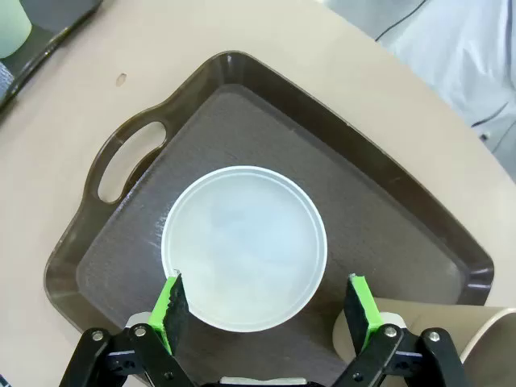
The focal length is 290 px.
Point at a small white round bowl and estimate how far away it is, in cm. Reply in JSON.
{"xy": [242, 242], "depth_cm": 22.7}
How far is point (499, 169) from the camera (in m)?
0.308
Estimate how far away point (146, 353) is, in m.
0.079
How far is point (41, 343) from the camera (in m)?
0.205
